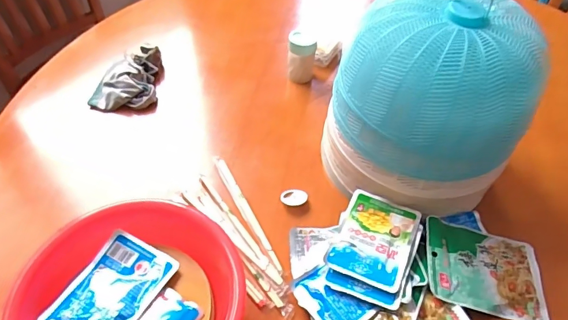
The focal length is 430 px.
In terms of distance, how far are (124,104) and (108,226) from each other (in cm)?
27.8

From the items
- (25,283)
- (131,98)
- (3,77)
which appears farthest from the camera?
(3,77)

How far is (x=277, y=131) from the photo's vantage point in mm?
709

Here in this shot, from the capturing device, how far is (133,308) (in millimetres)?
462

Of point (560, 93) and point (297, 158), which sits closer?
point (297, 158)

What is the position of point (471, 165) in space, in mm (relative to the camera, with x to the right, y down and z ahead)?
(217, 6, 503)

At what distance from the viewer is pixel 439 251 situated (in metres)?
0.532

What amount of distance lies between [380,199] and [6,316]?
0.435 m

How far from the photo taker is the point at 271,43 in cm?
86.5

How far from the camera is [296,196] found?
60.3 cm

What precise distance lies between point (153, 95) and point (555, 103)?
68.1cm

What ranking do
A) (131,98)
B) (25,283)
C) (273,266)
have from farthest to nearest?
1. (131,98)
2. (273,266)
3. (25,283)

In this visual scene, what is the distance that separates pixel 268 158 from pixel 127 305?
0.949 ft

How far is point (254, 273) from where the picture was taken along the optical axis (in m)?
0.525

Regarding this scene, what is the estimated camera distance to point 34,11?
4.034ft

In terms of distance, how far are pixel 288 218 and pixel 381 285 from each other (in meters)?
0.158

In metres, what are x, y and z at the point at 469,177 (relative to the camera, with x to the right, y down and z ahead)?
(0.220, 0.021, 0.516)

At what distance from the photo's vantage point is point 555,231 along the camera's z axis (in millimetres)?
581

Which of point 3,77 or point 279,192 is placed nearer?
point 279,192

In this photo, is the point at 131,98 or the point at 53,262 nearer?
the point at 53,262

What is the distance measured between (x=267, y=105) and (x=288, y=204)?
220 millimetres

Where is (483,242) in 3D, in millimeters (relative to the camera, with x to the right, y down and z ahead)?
(256, 106, 558)

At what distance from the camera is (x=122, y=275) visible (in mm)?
489
